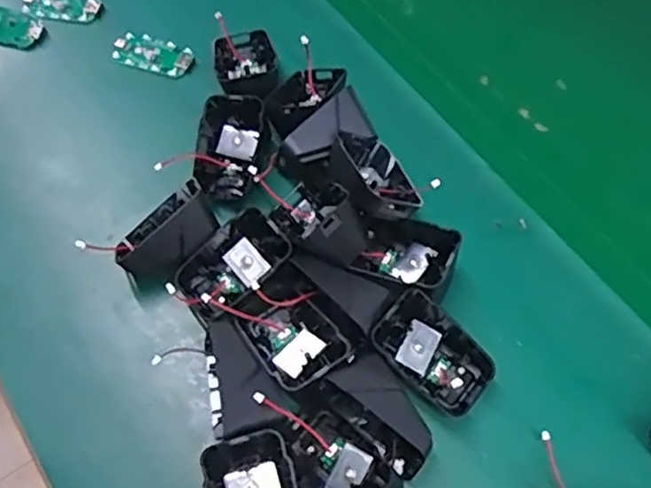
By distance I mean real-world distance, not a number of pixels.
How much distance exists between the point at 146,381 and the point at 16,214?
0.546ft

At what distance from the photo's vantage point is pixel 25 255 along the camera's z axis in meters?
0.444

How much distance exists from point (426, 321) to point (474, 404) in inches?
2.18

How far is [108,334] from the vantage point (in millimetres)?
416

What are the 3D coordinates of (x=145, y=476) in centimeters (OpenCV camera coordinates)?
(-10.1, 13.1, 36.6)

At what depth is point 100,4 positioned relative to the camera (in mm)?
554

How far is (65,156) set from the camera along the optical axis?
0.490m

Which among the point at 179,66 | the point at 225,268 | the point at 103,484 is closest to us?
the point at 103,484

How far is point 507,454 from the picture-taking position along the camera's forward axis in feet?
1.225

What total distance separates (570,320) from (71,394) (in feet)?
1.002

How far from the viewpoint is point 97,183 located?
0.477 m

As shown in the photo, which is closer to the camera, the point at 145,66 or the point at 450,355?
the point at 450,355

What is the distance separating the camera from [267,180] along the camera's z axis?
0.450m

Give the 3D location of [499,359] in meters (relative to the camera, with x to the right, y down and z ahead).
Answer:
(0.105, 0.070, 0.400)

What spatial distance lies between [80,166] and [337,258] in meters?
0.214

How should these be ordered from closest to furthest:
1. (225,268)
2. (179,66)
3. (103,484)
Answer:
(103,484) → (225,268) → (179,66)

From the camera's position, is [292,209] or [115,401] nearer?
[115,401]

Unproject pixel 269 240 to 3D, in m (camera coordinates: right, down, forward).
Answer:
(-0.035, -0.002, 0.409)

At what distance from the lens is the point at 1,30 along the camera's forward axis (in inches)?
21.50

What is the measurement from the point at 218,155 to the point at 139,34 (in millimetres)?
150

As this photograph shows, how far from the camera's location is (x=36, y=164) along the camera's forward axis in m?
0.485

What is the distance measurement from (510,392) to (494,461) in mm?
42
